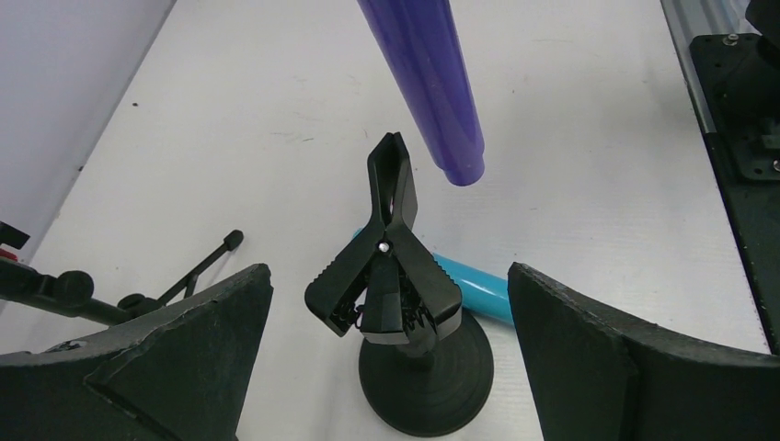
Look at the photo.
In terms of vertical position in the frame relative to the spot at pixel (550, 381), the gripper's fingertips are further up.
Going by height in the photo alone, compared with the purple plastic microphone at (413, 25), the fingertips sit lower.
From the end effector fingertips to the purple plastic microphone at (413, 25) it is 91 millimetres.
